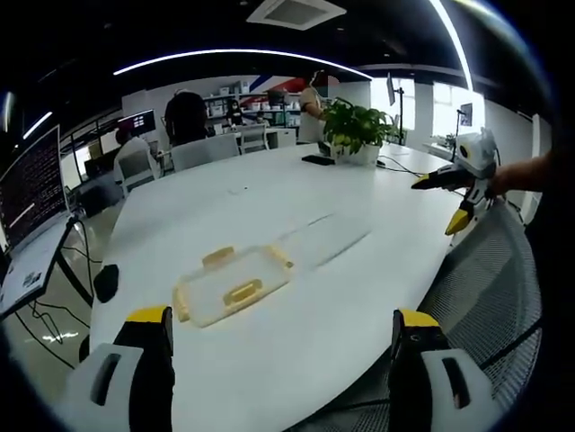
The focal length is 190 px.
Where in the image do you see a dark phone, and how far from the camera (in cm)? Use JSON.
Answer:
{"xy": [318, 160], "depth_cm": 87.9}

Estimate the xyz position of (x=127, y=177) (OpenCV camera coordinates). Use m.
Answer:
(-1.919, -0.545, 1.668)

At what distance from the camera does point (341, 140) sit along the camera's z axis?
761mm

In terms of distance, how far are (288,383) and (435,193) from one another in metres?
0.762

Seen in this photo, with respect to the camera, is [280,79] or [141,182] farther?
[280,79]

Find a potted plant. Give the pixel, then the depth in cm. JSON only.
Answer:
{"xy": [355, 130], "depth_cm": 74.9}

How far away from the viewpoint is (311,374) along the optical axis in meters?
0.161

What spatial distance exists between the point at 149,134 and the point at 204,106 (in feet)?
5.311

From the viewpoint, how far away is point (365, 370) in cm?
15.6

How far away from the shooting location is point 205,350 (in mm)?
186

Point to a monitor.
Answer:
(34,184)

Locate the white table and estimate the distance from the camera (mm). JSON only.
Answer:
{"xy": [269, 189], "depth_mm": 610}

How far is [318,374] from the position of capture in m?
0.161

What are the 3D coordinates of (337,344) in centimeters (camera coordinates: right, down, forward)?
(6.5, 14.9, 19.3)

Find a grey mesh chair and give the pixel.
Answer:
[490, 288]

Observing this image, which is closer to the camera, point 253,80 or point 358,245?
point 358,245

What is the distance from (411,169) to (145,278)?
1.149m

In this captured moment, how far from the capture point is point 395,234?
37.2 cm

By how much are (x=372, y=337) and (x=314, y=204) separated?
368 mm

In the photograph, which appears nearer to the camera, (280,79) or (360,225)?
(360,225)

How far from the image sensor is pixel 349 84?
5080 mm

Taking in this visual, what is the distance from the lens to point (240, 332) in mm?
213
